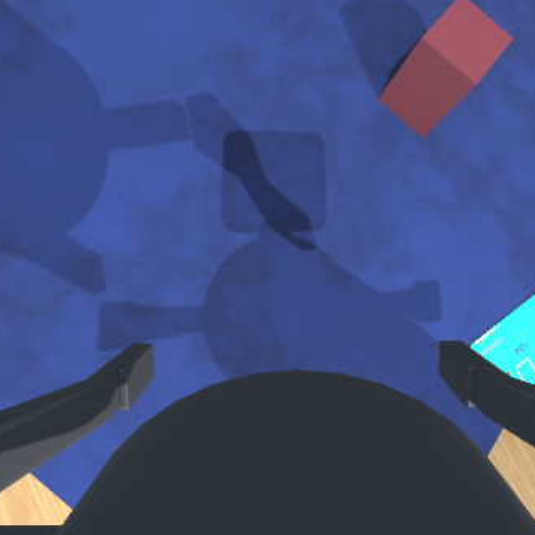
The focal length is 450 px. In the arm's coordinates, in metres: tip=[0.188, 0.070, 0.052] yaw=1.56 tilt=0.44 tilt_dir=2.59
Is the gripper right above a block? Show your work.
Block: at (445, 65)
Where the gripper would land: (267, 361)
Offset right in the image ≈ 0.070 m
Offset up in the image ≈ 0.124 m
Image right, in the arm's axes = (cos(yaw), sin(yaw)) = (cos(1.56), sin(1.56)) = (0.011, 1.000)
Image up, in the arm's axes = (-sin(yaw), cos(yaw)) = (-1.000, 0.011)
Move = offset right × image right + offset up × image up = 0.070 × (0.011, 1.000) + 0.124 × (-1.000, 0.011) = (-0.123, 0.071) m
New position = tip + move = (0.188, 0.070) + (-0.123, 0.071) = (0.065, 0.141) m
Length of the move = √((-0.123)² + 0.071²) = 0.142 m
Lined up (within 0.02 m)? 0.142 ≥ 0.02, so no
